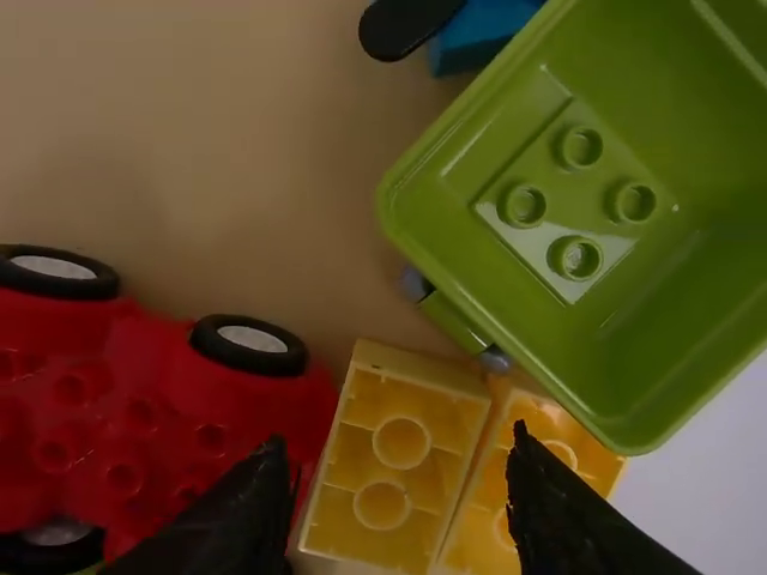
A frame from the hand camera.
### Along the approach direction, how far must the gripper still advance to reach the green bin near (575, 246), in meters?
Around 0.024 m forward.

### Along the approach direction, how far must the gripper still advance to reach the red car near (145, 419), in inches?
Approximately 0.3 in.

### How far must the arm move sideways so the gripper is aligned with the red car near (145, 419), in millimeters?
Estimate: 55 mm to the left.

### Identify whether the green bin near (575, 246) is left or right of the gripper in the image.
It's right for the green bin near (575, 246).

